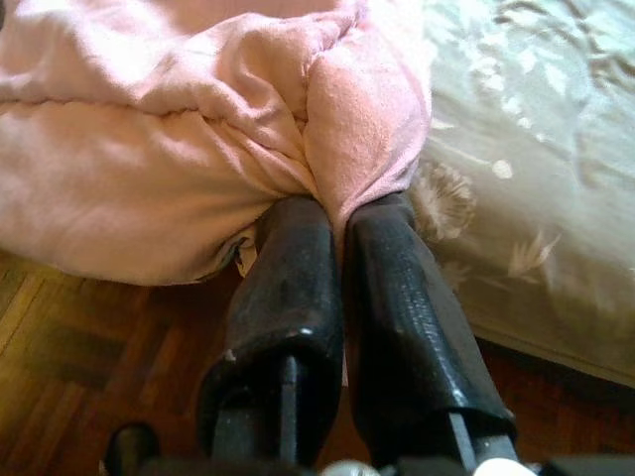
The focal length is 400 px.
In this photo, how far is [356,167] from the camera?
0.08m

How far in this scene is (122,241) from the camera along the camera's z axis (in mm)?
101

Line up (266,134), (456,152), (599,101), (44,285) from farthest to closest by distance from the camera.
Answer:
(44,285)
(599,101)
(456,152)
(266,134)

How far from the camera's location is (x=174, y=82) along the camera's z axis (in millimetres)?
95

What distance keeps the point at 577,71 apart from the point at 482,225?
0.26 metres

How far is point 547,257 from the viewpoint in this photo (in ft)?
1.35

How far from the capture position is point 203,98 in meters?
0.09

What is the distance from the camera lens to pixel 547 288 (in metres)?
0.42

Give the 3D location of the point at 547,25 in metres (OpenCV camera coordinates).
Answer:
(0.294, -0.264, 0.487)

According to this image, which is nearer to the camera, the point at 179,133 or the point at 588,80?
the point at 179,133

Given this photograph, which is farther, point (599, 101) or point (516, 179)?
point (599, 101)

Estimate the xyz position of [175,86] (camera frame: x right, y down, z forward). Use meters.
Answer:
(-0.033, -0.036, 0.095)

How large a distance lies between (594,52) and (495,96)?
210 mm

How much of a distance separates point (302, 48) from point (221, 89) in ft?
0.07

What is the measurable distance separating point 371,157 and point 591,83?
0.56 m

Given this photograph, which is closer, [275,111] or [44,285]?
[275,111]

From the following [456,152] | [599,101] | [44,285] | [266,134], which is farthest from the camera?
[44,285]

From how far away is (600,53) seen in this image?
0.51m

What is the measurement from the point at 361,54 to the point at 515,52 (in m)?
0.46

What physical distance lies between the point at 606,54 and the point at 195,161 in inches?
25.06

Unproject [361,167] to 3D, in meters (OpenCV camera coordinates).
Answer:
(0.010, -0.014, 0.083)

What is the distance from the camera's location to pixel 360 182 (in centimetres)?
8.2

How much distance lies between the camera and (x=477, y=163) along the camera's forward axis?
15.78 inches
